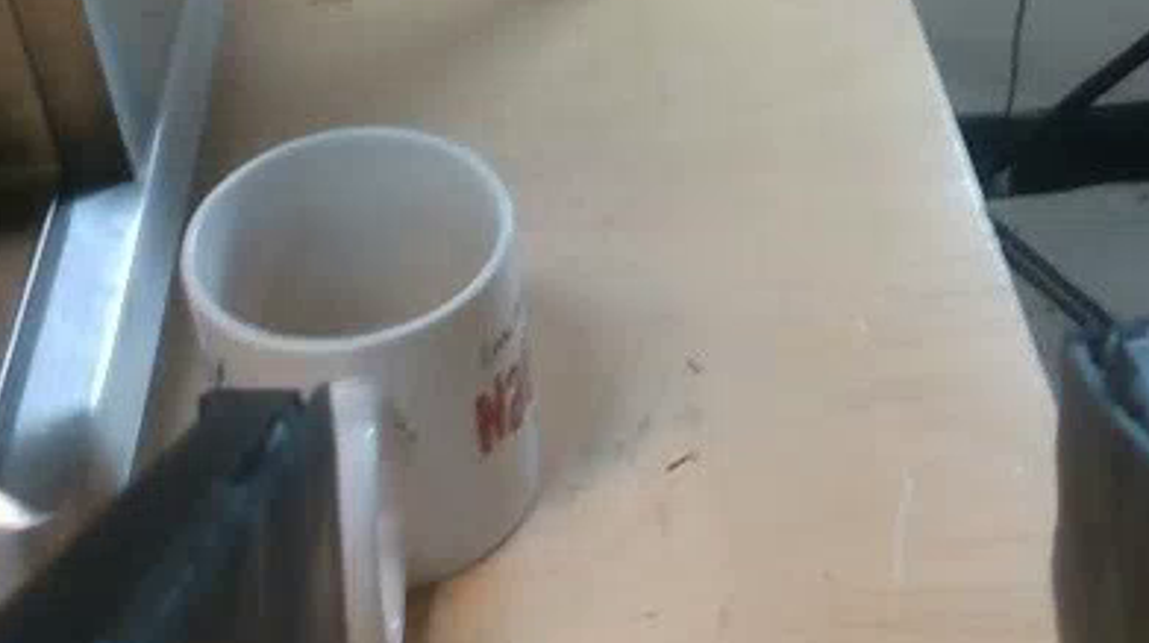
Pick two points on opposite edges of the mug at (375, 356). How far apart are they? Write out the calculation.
Actual size ≈ 7.9 cm
Edge pixels: (213, 381), (530, 333)
Apparent size = sqrt((530 - 213)^2 + (381 - 333)^2) = 321 px
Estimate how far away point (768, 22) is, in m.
0.677
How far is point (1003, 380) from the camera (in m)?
0.530
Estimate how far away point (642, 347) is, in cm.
54.3
